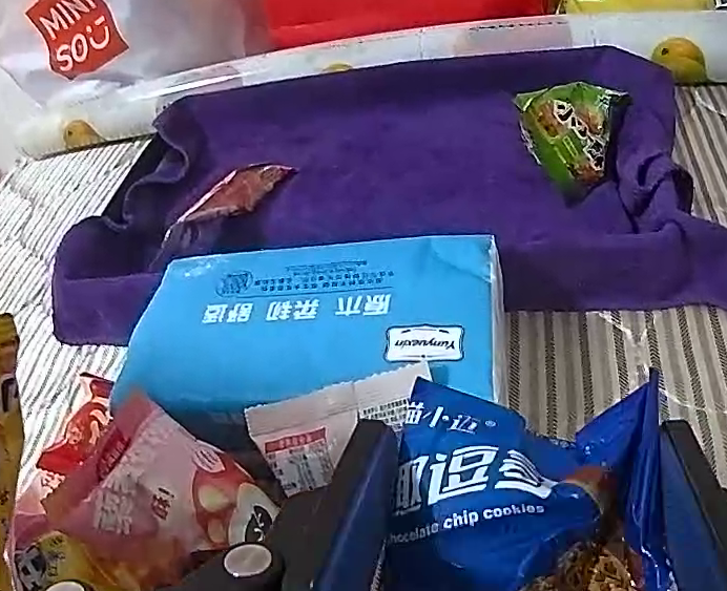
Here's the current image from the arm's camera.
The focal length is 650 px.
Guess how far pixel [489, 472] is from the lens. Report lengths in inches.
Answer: 4.0 inches
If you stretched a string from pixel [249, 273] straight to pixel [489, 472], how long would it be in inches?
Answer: 7.4 inches
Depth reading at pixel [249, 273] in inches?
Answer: 10.7 inches
